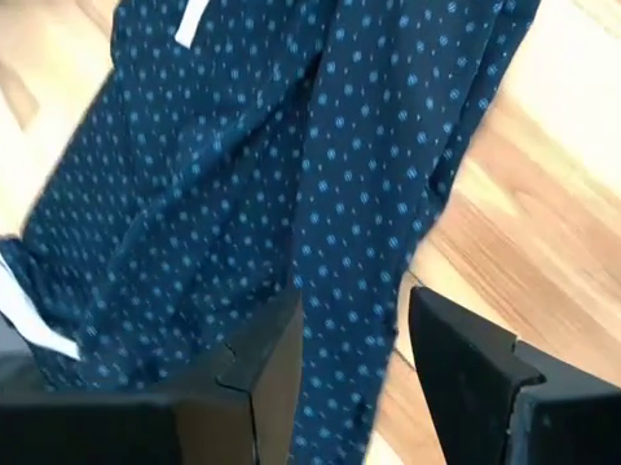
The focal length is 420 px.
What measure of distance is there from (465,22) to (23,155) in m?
0.362

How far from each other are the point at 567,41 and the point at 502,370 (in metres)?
0.212

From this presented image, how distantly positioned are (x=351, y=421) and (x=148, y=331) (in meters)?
0.150

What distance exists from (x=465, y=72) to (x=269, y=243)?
0.147 metres

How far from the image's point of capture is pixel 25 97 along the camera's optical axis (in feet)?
1.196

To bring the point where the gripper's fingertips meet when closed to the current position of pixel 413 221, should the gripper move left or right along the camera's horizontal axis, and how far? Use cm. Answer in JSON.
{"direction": "right", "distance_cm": 4.2}

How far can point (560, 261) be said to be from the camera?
209 mm

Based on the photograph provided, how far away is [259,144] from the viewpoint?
10.29 inches

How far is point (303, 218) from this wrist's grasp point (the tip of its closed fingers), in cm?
13.3

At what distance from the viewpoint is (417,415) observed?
0.773ft

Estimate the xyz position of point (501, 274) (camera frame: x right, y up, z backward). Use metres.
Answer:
(0.101, -0.022, -0.219)

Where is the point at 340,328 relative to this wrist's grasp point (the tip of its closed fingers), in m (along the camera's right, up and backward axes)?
(0.004, -0.036, -0.128)

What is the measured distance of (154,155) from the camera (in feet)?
0.932

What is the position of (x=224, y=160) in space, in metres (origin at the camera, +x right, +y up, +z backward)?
(-0.053, 0.044, -0.261)

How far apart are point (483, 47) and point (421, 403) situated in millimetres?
195

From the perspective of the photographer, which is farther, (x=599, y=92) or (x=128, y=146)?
(x=128, y=146)

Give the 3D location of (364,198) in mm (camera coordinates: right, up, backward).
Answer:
(30, 19, -229)

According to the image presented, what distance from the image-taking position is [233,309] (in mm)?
276

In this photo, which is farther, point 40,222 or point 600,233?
point 40,222

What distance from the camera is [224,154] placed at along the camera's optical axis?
0.260 metres

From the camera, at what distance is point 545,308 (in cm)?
21.1

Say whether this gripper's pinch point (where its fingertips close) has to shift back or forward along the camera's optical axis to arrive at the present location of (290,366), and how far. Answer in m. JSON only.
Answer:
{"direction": "back", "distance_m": 0.025}

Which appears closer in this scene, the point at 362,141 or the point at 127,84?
the point at 362,141

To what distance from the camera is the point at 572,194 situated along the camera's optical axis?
0.207 m

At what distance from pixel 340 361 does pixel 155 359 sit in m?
0.134
